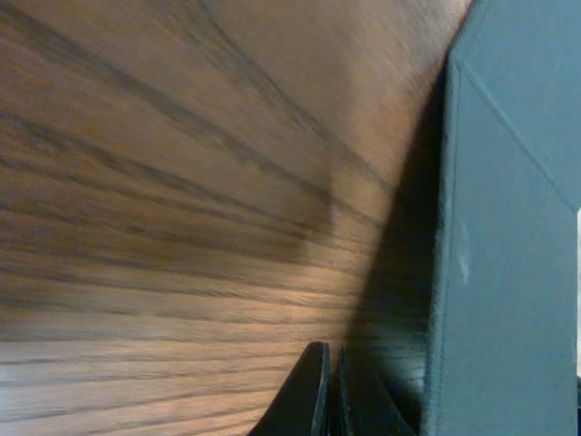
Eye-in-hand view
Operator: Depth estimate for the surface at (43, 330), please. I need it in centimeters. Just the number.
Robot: 8.2
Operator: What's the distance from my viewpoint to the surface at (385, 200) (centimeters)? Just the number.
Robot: 12.7
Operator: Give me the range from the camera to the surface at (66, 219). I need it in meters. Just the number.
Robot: 0.076
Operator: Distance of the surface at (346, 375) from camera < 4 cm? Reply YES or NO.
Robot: NO
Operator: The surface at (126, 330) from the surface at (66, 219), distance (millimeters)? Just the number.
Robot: 30
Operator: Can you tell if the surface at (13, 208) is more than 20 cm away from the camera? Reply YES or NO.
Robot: NO
